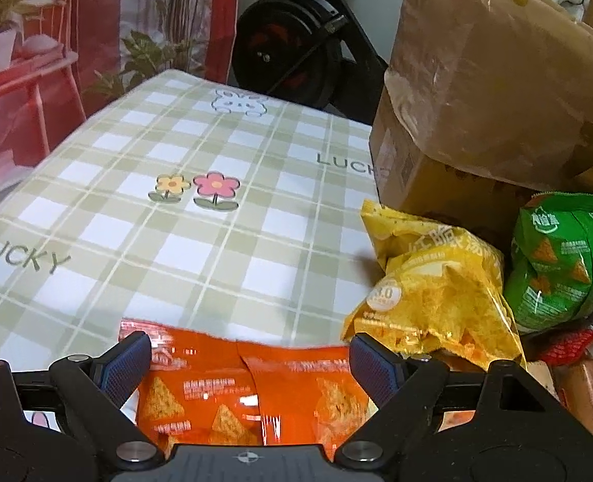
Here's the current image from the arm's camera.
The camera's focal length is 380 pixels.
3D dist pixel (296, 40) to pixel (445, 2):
1163 millimetres
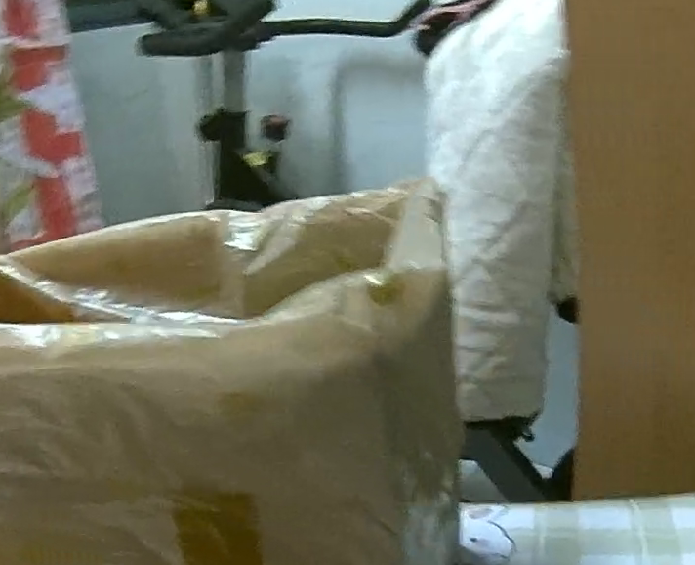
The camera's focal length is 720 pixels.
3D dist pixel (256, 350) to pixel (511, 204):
682 millimetres
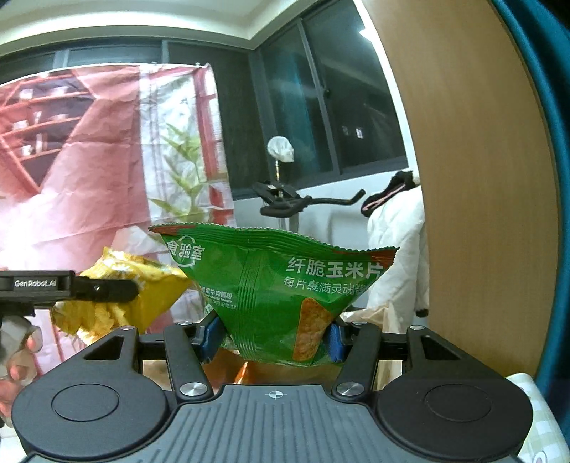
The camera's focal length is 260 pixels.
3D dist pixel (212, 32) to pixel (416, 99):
1831 millimetres
